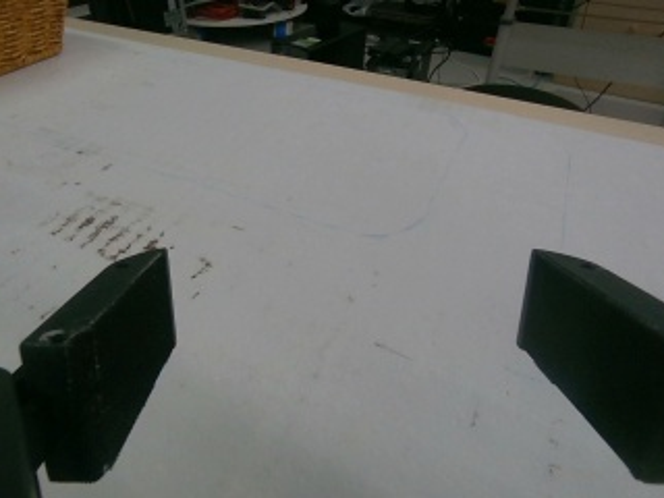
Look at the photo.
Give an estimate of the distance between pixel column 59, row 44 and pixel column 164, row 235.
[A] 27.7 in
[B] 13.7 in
B
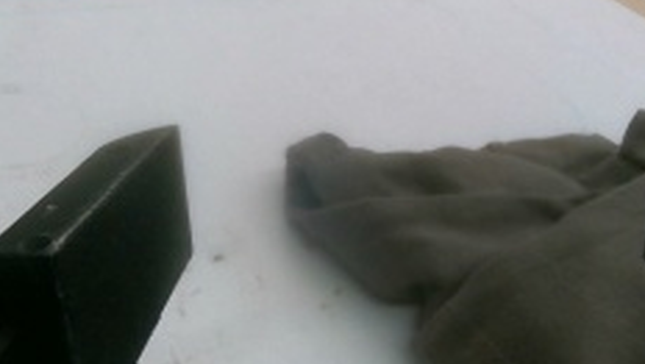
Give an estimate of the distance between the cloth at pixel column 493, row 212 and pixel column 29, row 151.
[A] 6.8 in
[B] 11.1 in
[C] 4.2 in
A
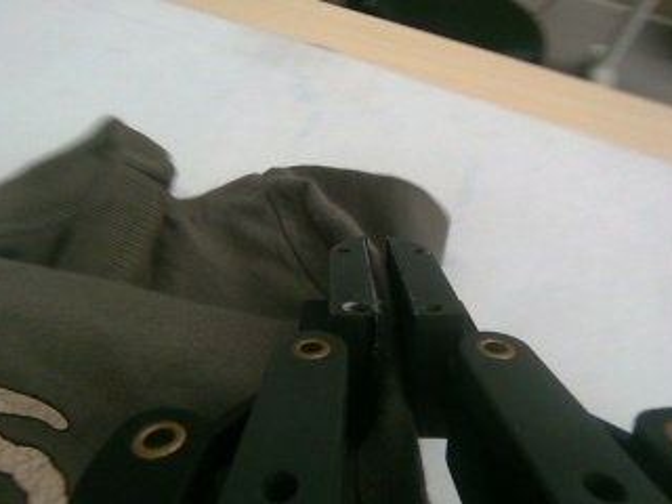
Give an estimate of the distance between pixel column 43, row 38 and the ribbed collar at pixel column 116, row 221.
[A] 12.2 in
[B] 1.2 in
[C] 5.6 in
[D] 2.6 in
C
